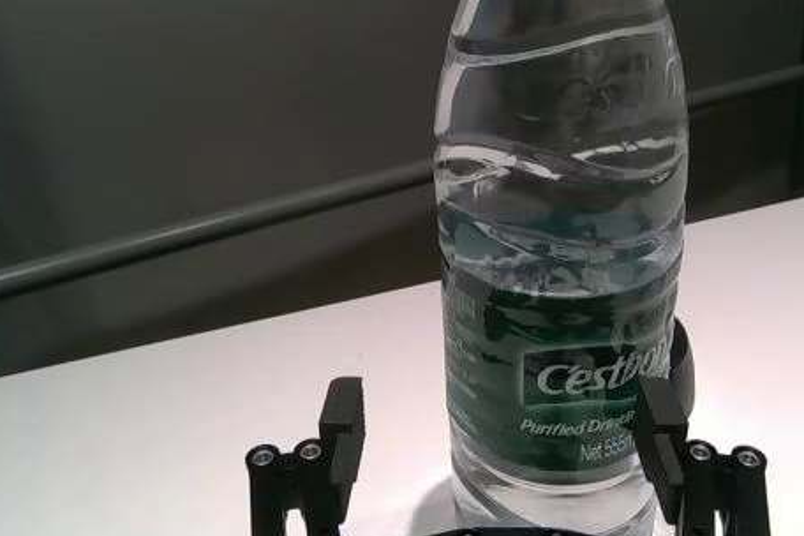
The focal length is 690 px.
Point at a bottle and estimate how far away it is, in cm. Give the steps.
Pixel: (561, 159)
Endpoints: (436, 166), (686, 166)
Span in the image = 686 - 436 = 250 px
True span: about 5.7 cm
Distance from the camera = focal length * true span / span in the image = 690 * 5.7 / 250 = 15.7 cm
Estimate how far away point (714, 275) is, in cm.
39.7
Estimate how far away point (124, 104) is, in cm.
70.0
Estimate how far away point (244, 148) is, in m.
0.78
